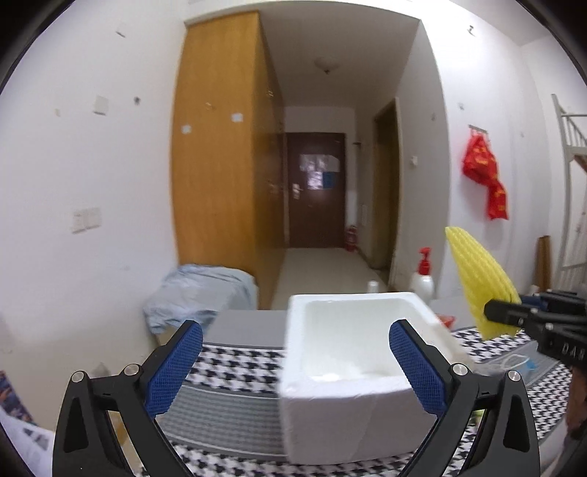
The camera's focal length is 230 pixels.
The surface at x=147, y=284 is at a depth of 110.6 centimetres.
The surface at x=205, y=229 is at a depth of 142.0 centimetres.
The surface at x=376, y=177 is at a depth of 262.9 centimetres.
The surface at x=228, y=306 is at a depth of 112.9 centimetres.
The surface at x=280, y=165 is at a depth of 302.6 centimetres.
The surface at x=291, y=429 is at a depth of 15.6 centimetres.
